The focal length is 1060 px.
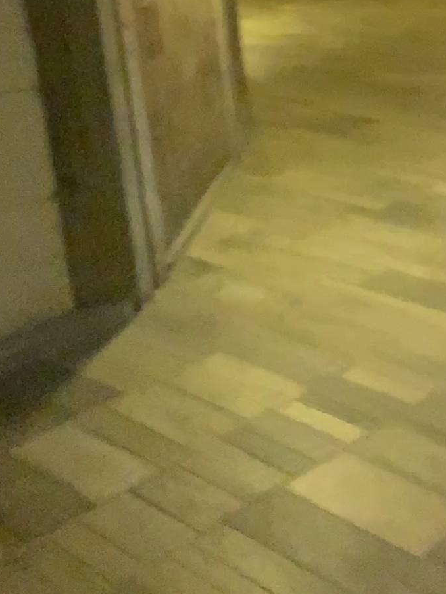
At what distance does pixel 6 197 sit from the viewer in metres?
3.63

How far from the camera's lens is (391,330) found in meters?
3.51

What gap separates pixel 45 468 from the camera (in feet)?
9.66

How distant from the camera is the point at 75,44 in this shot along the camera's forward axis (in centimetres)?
357

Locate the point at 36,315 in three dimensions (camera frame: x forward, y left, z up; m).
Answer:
(3.80, 0.65, -0.06)

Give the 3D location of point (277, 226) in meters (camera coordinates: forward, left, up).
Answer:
(4.67, -0.24, 0.31)

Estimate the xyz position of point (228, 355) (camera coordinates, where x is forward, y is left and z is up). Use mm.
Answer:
(3486, -19, -186)

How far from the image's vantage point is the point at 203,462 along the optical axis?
2856 mm

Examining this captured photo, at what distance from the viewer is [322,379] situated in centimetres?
323

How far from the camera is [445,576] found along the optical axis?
7.52ft

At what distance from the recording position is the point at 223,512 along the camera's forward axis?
2.62 meters

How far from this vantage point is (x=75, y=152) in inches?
146
